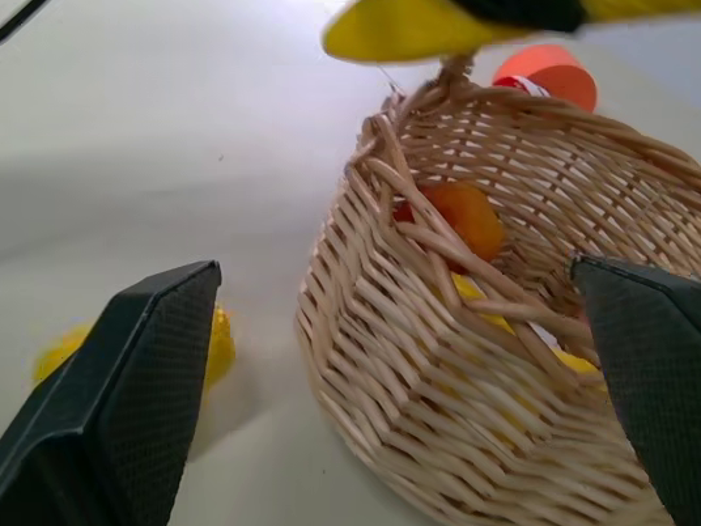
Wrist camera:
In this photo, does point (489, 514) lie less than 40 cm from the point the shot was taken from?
Yes.
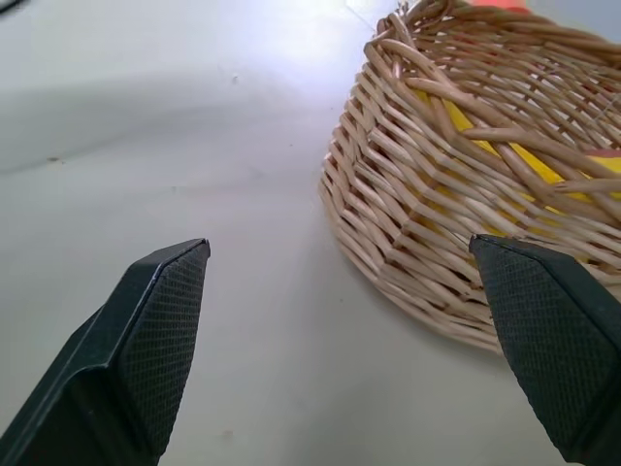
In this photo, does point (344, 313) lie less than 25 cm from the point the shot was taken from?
Yes.
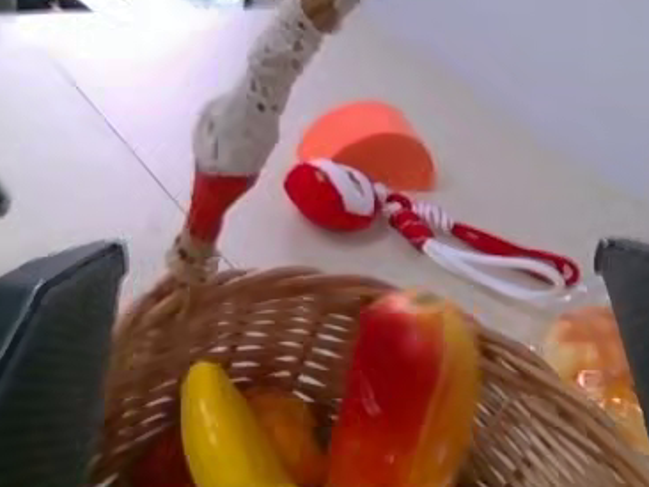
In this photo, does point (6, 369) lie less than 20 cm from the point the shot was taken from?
Yes.
